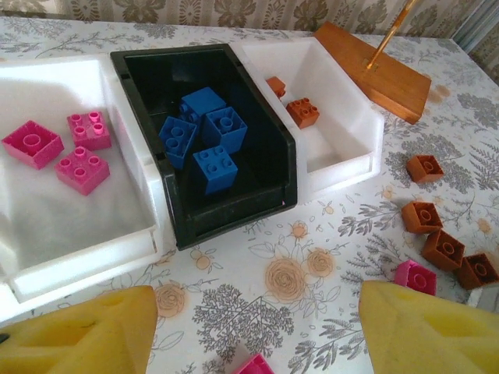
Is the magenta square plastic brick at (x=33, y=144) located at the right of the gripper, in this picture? No.
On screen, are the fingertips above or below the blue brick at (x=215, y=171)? Below.
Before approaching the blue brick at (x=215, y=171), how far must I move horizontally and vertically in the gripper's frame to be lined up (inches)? Left by 1.4 inches; down by 1.4 inches.
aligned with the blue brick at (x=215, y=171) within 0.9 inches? No.
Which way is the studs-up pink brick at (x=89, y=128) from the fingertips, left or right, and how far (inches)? Left by 6.3 inches.
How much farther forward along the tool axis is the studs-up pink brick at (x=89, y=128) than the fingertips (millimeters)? 216 millimeters.
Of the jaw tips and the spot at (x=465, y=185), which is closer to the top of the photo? The spot at (x=465, y=185).
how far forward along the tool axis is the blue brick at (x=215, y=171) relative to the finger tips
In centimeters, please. 18.4 centimeters.
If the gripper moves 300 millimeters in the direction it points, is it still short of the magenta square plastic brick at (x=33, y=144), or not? No.
